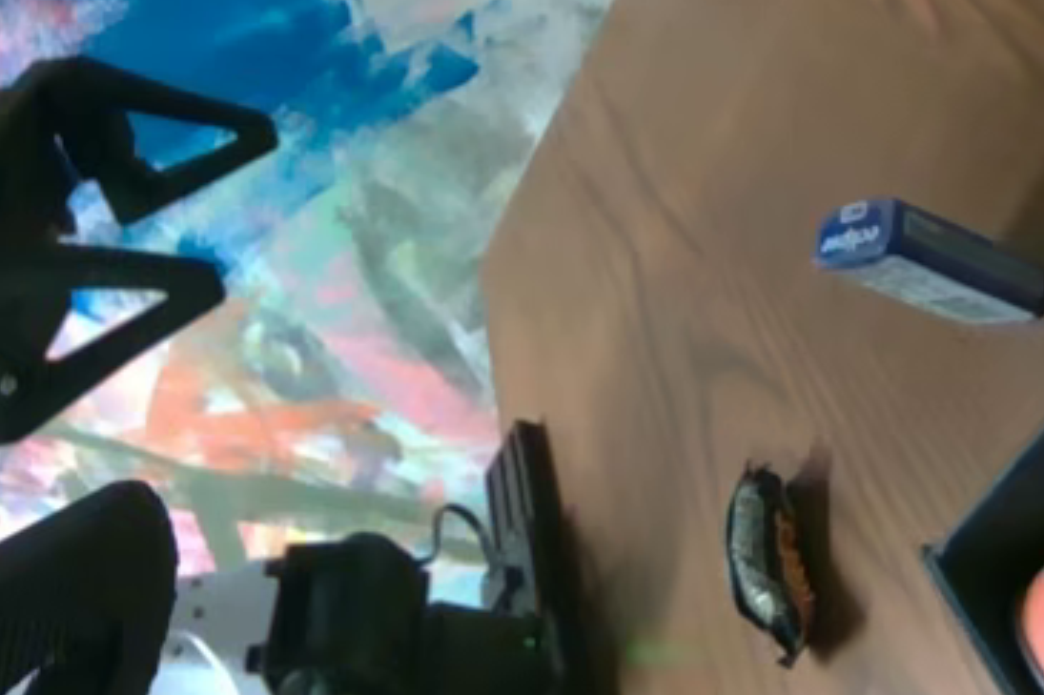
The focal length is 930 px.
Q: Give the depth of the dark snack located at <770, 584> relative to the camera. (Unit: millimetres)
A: 370 mm
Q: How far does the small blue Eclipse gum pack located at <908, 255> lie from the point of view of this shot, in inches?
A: 12 in
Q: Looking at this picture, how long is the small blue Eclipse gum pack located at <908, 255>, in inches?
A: 3 in
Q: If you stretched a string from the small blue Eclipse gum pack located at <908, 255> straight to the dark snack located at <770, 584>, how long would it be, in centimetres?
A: 15 cm
